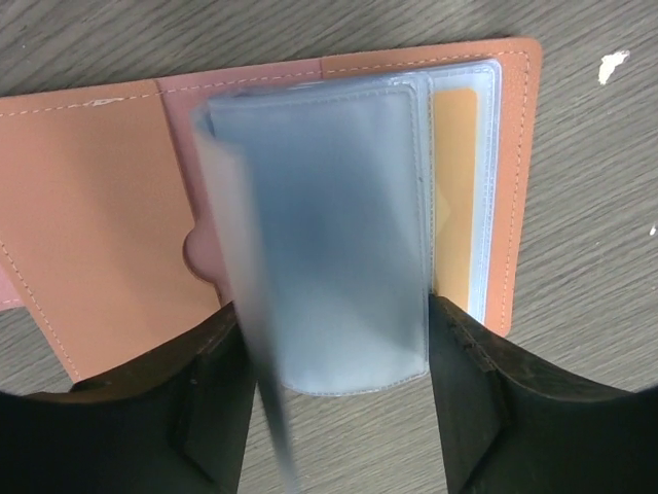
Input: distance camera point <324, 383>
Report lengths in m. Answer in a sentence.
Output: From the lens, point <324, 383> is about 0.140 m away.
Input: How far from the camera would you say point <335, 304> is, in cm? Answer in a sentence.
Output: From the lens, point <335, 304> is about 12.9 cm away.
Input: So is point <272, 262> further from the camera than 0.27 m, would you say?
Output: No.
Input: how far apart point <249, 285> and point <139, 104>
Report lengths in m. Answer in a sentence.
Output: The real-world distance between point <249, 285> and point <139, 104> is approximately 0.056 m.
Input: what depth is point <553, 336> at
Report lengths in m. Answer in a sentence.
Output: From where the picture was taken, point <553, 336> is about 0.170 m away.
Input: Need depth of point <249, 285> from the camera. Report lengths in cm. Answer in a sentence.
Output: Point <249, 285> appears at a camera distance of 12.7 cm.
